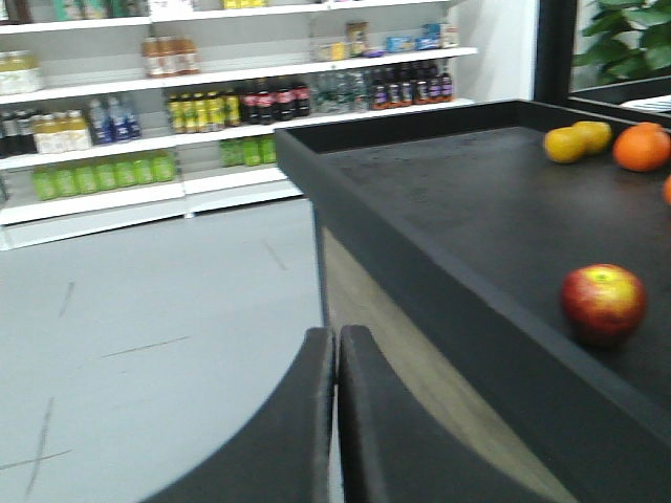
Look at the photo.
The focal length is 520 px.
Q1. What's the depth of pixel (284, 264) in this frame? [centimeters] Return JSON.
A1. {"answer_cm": 229.3}

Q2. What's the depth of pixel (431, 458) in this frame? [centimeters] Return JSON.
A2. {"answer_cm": 6.8}

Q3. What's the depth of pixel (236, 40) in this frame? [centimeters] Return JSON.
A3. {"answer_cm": 302.0}

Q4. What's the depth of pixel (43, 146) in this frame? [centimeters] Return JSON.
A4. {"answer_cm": 260.8}

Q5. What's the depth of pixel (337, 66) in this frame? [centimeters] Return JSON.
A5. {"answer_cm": 293.3}

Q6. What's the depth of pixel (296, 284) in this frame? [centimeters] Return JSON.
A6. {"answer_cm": 211.7}

